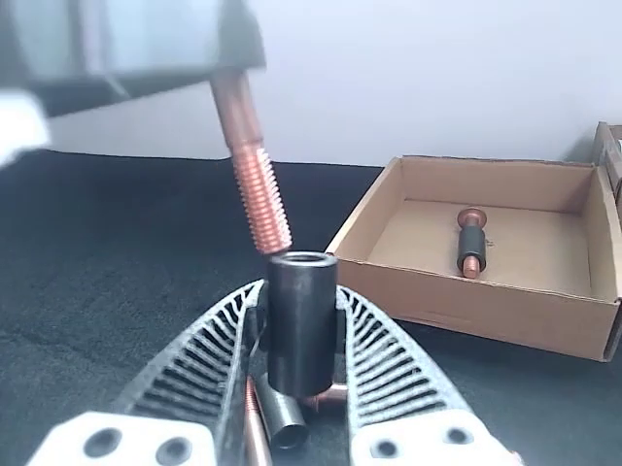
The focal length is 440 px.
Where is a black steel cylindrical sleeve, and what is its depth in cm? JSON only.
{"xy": [301, 277], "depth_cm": 11.7}
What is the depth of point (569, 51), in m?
0.365
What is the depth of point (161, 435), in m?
0.074
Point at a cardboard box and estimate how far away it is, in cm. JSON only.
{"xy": [385, 237], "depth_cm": 35.1}
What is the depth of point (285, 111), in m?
0.506
